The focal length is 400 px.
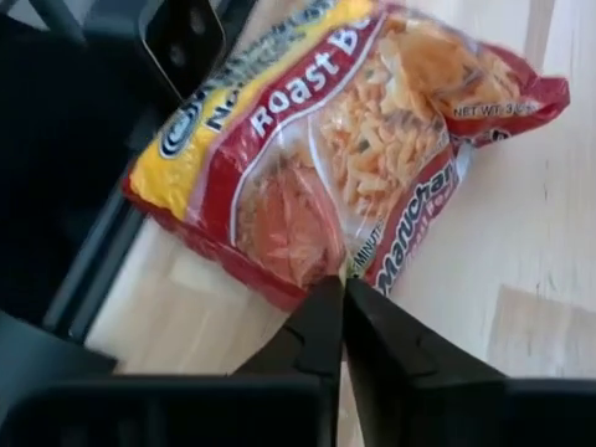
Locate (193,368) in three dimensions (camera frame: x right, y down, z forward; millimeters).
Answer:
(-37, 51, 143)

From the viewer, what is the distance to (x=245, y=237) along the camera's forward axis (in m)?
0.12

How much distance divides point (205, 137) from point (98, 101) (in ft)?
0.33

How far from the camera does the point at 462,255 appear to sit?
0.476ft

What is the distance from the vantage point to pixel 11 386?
0.14m

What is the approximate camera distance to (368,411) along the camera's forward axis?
79 millimetres

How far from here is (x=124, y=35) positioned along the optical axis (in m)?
0.14

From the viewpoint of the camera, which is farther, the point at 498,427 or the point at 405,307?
the point at 405,307

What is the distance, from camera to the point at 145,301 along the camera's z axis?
0.504 ft

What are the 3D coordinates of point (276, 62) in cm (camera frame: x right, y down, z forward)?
(-0.7, -4.9, 12.3)

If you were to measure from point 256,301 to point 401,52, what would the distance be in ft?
0.32

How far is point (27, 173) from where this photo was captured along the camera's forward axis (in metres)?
0.18

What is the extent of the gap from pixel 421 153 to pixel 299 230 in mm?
45

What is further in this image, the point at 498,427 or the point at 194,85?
the point at 194,85

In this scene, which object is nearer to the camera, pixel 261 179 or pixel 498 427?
pixel 498 427

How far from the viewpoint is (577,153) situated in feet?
0.51

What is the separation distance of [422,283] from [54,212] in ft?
0.51
